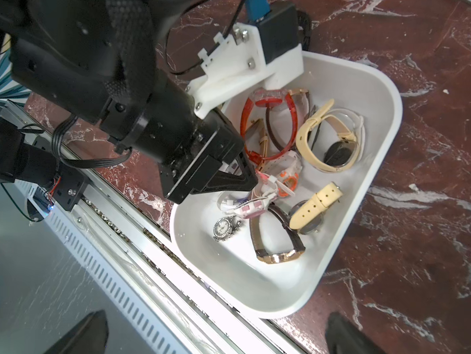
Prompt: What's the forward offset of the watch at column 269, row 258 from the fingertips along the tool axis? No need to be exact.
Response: 0.13 m.

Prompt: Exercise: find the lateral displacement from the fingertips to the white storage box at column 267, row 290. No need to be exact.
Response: 0.06 m right.

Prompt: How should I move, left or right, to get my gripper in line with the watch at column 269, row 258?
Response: Right.

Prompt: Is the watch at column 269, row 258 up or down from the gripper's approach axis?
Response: Down.

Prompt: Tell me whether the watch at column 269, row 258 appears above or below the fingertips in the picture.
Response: Above.

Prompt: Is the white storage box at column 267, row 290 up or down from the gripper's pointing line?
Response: Down.

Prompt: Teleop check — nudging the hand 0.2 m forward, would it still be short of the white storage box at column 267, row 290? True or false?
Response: False.

